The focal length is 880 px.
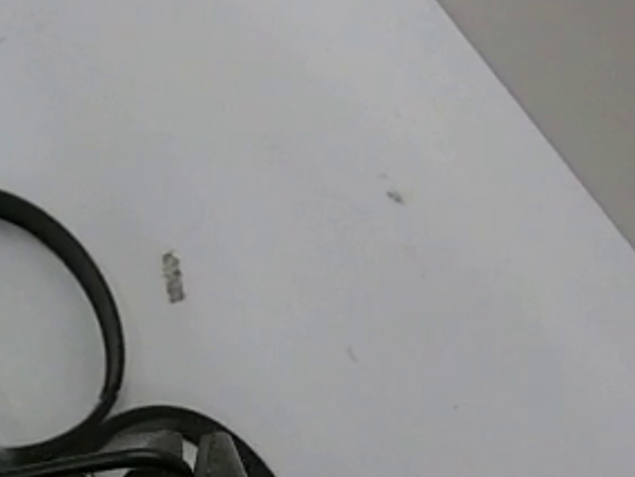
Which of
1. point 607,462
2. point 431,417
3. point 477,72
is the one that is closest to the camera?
point 431,417

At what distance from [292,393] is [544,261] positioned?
0.715 ft

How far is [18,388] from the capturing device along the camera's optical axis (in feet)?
1.402

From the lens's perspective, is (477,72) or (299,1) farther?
(477,72)

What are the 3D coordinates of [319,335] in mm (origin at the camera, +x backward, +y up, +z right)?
(-515, -57, 1)

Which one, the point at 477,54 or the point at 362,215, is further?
the point at 477,54

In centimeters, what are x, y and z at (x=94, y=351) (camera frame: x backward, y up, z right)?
(-45.3, -6.0, -11.9)

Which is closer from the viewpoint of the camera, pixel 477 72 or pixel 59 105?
pixel 59 105

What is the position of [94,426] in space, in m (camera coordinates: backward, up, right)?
(-0.410, -0.091, -0.108)

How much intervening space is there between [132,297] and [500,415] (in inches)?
9.35

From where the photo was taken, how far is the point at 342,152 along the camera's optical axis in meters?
0.581

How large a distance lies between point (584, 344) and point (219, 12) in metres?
0.326

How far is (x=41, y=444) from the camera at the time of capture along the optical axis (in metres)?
0.399

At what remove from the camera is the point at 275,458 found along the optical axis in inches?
18.50

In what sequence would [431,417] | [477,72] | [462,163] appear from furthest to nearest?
[477,72] → [462,163] → [431,417]

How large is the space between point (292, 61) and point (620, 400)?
0.310 metres

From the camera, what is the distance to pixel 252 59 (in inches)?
22.97

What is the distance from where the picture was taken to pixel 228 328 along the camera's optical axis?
49.2cm

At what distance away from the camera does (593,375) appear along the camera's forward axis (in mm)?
588

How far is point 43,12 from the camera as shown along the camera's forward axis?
0.532m

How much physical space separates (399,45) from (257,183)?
17.1cm

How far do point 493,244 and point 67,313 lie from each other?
290mm

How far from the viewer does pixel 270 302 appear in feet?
1.676
